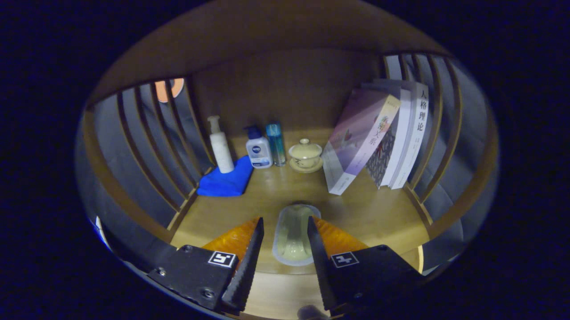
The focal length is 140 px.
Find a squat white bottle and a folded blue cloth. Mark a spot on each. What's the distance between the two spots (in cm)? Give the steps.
Squat white bottle: pixel (258, 150), depth: about 36.5 cm
Folded blue cloth: pixel (227, 182), depth: about 32.5 cm
Offset in the image plane: about 11.7 cm
Depth offset = 36.5 - 32.5 = 4.0 cm
Total distance = sqrt(offset in the image plane^2 + depth offset^2) = sqrt(11.7^2 + 4.0^2) = 12.4 cm
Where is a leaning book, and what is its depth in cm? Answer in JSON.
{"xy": [363, 138], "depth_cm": 20.9}
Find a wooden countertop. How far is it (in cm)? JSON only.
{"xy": [379, 213], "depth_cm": 21.6}
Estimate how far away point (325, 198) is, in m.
0.280
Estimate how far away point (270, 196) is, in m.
0.305
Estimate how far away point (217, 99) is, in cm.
31.2
